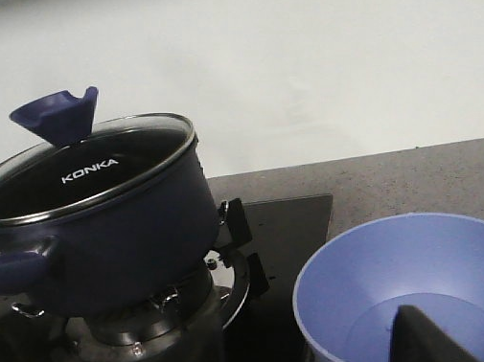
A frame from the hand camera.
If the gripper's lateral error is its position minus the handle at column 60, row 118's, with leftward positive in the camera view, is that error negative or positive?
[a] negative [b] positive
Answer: a
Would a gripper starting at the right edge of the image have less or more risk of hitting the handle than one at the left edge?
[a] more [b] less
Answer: b
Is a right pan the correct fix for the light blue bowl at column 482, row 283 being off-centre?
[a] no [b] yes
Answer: b
